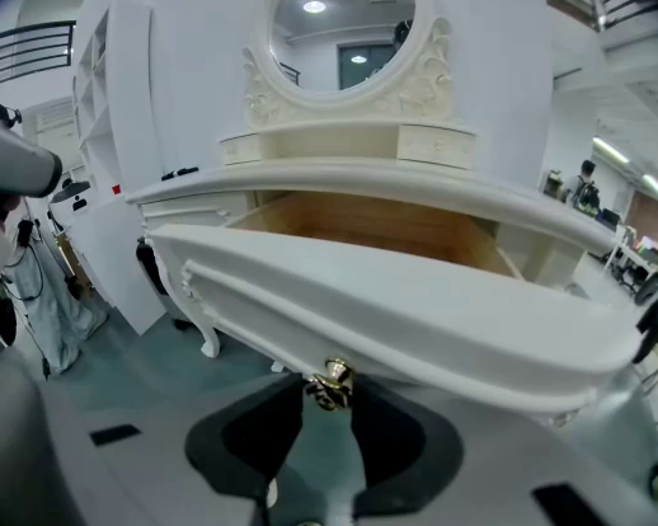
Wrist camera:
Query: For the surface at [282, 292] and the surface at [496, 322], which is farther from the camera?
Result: the surface at [282, 292]
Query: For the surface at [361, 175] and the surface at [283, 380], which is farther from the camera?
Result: the surface at [361, 175]
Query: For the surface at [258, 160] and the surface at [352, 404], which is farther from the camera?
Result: the surface at [258, 160]
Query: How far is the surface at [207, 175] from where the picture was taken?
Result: approximately 254 mm
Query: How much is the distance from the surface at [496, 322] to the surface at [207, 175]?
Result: approximately 356 mm
